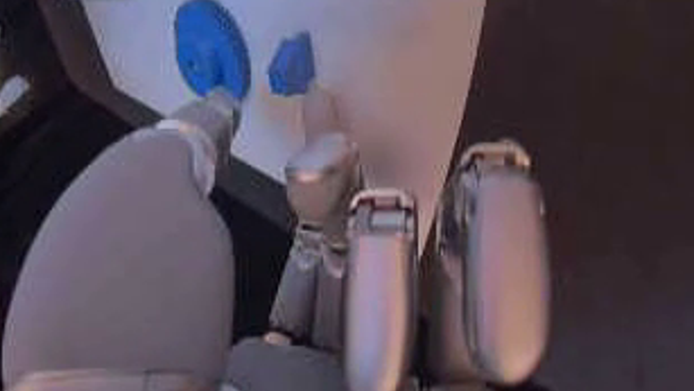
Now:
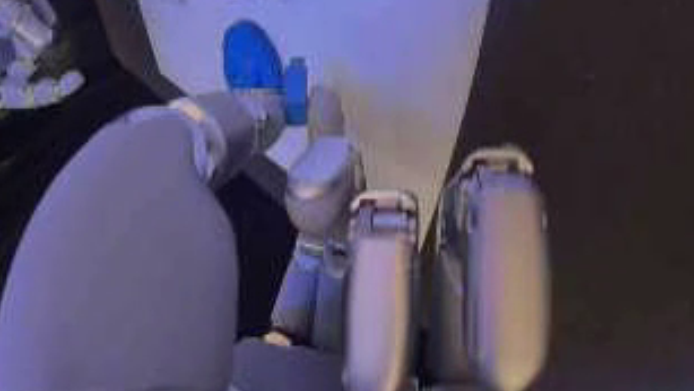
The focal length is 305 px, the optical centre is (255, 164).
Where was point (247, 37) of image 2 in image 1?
[201, 14]
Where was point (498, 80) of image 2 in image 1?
out of view
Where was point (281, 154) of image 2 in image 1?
[252, 149]
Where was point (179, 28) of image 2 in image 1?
[128, 27]
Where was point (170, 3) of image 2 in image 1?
[116, 0]
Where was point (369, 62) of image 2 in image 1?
[352, 7]
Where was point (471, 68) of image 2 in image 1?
out of view
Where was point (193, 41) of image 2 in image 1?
[144, 39]
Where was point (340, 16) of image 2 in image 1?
out of view
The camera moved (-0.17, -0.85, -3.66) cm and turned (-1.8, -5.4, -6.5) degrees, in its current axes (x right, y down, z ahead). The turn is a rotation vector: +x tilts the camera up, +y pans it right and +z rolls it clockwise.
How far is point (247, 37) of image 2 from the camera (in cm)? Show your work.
Match in image 1: (201, 14)
Lens distortion: too large to triangulate
Depth ≈ 20.8 cm
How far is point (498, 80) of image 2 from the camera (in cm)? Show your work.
Match in image 1: out of view, so can't triangulate
Depth ≈ 9.9 cm
